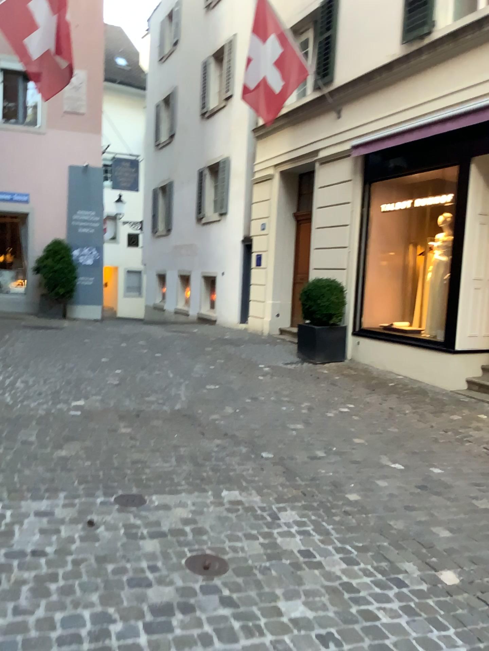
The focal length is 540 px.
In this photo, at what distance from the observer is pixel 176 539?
2750mm

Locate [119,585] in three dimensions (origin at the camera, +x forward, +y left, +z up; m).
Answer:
(2.29, 0.52, -1.13)

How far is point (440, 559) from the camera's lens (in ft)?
9.50

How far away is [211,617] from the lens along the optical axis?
84.8 inches

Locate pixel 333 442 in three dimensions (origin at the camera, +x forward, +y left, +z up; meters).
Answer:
(4.77, -0.79, -1.09)

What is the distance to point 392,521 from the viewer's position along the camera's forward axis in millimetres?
3289

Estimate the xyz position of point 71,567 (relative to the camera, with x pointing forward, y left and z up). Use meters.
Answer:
(2.38, 0.76, -1.10)

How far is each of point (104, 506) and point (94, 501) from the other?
9cm

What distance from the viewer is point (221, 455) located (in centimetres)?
414

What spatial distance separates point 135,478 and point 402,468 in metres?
2.13

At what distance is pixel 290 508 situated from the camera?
129 inches

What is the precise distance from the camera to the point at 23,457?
141 inches

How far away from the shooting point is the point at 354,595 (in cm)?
244

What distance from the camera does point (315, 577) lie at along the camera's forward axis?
255cm
